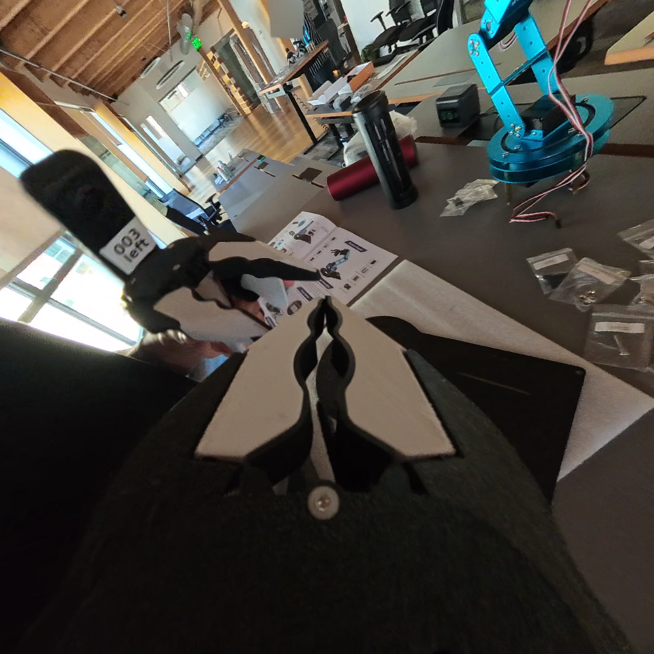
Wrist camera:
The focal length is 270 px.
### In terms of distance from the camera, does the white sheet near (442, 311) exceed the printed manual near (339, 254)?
No

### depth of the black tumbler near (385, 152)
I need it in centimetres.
46.0 centimetres

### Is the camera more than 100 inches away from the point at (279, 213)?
No

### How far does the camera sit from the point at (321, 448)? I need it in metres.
0.335 metres

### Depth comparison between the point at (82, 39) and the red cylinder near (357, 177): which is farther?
The point at (82, 39)

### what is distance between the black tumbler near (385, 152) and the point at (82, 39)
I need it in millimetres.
7118 millimetres

